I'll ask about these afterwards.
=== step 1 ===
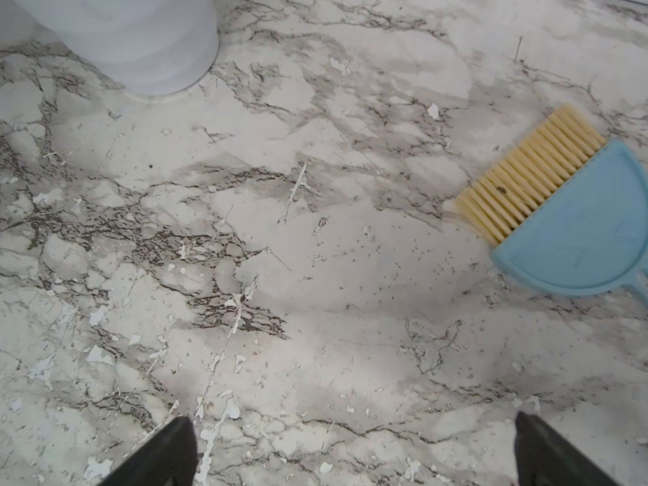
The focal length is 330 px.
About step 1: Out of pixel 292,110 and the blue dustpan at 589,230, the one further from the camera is pixel 292,110.
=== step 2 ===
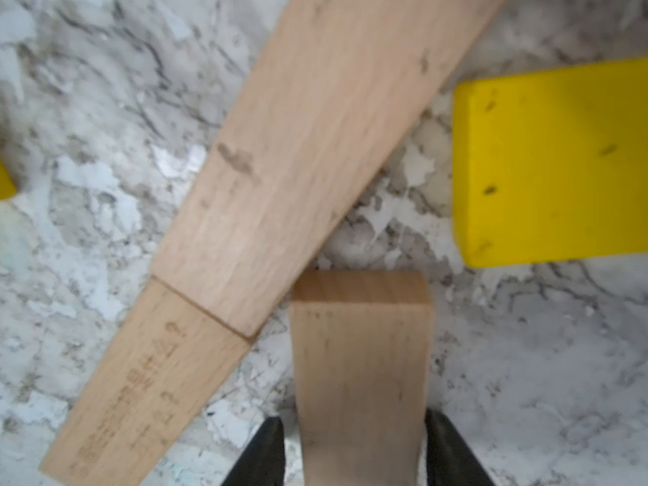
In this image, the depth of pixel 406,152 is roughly 6.8 cm.
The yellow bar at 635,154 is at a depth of 5.1 cm.
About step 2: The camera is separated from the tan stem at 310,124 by 5.5 cm.
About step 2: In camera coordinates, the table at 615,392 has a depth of 8.2 cm.
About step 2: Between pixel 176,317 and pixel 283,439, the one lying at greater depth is pixel 283,439.
